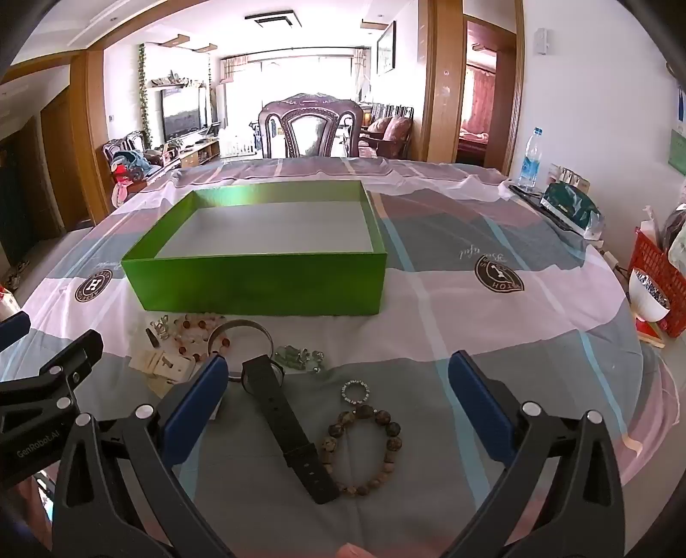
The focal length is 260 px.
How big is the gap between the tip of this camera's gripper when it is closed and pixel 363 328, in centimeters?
12.3

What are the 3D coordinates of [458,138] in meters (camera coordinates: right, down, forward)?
(1.048, -1.241, 1.929)

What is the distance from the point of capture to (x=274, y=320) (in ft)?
0.840

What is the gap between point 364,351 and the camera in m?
0.228

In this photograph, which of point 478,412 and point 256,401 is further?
point 256,401

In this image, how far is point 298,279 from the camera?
0.231 metres

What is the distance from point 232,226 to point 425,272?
12.10 inches

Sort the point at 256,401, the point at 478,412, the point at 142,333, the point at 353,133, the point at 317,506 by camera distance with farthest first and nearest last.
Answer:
1. the point at 353,133
2. the point at 142,333
3. the point at 256,401
4. the point at 317,506
5. the point at 478,412

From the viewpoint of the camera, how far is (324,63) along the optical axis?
418.7 centimetres

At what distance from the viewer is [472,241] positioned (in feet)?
1.262

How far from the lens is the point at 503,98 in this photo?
213.4cm

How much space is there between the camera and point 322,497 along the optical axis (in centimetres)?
12.3

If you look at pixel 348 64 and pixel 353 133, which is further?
pixel 348 64

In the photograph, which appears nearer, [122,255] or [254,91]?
[122,255]

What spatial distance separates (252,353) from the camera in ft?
0.732

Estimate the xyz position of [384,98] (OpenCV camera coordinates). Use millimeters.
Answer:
(717, -2869, 3434)

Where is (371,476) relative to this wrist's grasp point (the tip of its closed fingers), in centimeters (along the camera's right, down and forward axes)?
(2.0, 9.7, 1.3)

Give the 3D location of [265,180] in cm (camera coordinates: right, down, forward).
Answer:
(-18.6, -25.0, 61.5)

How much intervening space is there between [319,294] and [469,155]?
4.358m

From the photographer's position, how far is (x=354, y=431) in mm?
170

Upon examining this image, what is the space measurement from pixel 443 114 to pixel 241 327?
2.362 m

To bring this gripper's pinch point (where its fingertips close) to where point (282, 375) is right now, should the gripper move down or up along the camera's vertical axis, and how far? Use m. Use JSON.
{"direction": "down", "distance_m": 0.043}

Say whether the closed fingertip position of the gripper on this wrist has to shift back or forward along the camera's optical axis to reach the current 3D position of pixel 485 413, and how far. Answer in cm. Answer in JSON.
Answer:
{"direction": "back", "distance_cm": 6.0}

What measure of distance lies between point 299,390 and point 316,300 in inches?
3.40

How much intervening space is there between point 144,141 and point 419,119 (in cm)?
363.1

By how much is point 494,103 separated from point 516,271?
134.30 inches

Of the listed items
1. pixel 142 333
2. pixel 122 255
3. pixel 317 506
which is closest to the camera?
pixel 317 506
